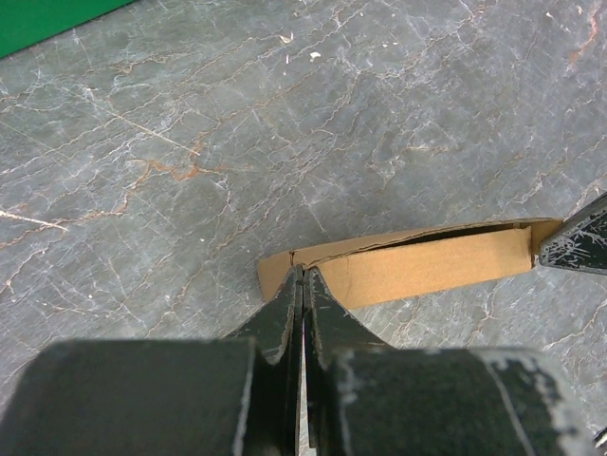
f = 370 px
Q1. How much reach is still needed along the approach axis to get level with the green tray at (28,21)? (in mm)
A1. 149 millimeters

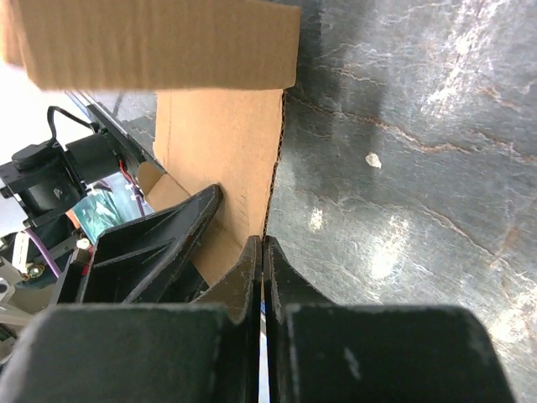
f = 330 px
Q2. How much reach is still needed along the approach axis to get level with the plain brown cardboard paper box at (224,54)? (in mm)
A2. 19 millimeters

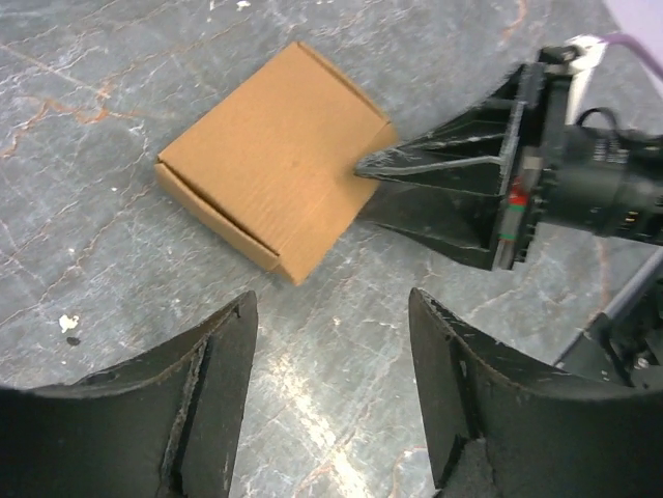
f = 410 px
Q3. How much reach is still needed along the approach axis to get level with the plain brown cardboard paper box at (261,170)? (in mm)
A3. 99 millimeters

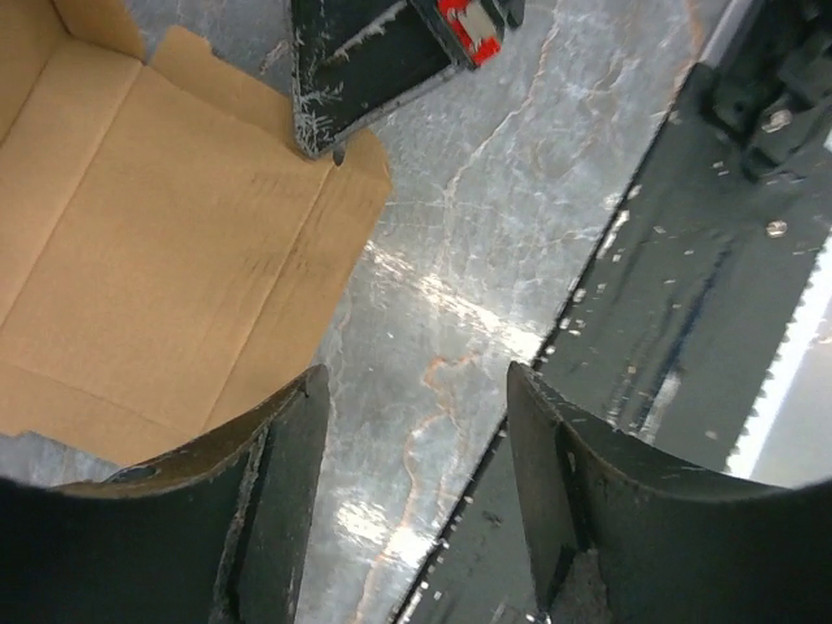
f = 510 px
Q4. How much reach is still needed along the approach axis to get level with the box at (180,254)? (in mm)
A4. 66 millimeters

